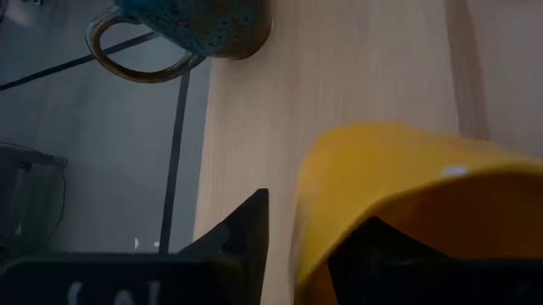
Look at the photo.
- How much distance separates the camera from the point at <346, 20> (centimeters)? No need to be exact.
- Roughly 21 centimetres.
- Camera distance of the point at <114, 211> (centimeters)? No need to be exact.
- Roughly 155 centimetres.
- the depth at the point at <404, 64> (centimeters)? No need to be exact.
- Roughly 18 centimetres.
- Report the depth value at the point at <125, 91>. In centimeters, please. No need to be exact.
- Roughly 176 centimetres.
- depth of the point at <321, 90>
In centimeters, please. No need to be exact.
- Roughly 21 centimetres.
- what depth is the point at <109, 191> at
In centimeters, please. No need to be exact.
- Roughly 162 centimetres.
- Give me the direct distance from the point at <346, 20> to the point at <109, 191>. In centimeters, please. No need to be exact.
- Roughly 177 centimetres.
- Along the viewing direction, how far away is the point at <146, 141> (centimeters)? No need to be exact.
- Roughly 157 centimetres.
